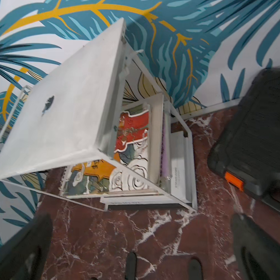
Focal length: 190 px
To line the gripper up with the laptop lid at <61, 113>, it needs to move 11.4 centimetres left.
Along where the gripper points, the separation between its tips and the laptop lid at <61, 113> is 18.0 centimetres.
